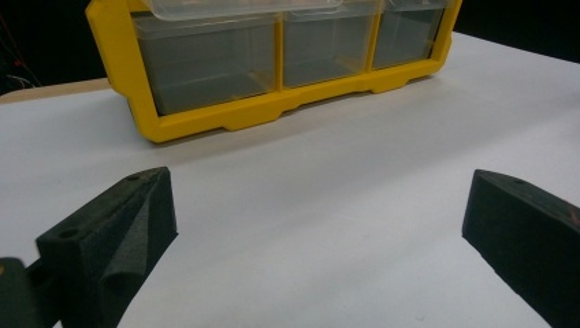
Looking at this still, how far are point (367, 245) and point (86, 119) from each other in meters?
0.298

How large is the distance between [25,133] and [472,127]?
0.443m

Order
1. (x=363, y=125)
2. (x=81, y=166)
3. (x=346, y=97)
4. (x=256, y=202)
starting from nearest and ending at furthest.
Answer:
(x=256, y=202), (x=81, y=166), (x=363, y=125), (x=346, y=97)

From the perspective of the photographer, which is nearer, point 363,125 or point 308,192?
point 308,192

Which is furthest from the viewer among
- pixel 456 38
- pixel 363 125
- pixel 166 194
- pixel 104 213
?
pixel 456 38

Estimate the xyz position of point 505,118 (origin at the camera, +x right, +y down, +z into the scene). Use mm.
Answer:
(242, -52, 331)

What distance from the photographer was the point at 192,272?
166mm

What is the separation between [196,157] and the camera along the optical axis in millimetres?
254

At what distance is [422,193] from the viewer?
22.5cm

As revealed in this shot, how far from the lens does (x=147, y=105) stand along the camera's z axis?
0.769 feet

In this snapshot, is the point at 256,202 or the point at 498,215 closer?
the point at 498,215

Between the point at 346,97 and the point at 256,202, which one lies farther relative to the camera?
the point at 346,97

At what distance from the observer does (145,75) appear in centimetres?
22.1

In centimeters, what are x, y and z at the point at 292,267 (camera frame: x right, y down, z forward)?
(0.1, 5.9, 17.1)

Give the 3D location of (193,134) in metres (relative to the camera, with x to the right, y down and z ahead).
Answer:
(-0.092, -0.028, 0.284)

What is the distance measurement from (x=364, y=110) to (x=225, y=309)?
0.259 meters

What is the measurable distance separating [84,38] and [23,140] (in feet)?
5.485

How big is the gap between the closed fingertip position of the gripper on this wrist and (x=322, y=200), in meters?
0.105

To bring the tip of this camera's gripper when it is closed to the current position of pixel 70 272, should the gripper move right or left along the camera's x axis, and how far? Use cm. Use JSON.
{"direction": "left", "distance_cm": 5.2}

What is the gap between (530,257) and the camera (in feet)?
0.233

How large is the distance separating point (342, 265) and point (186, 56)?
0.655ft

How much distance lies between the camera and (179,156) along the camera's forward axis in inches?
10.03

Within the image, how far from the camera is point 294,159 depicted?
0.839ft

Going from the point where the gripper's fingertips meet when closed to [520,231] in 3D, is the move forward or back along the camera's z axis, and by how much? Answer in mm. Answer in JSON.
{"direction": "back", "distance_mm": 40}

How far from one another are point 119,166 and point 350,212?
7.39 inches

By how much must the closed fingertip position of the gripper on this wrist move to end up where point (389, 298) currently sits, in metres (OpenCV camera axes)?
(0.043, 0.064, 0.044)

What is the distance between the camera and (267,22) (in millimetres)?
254
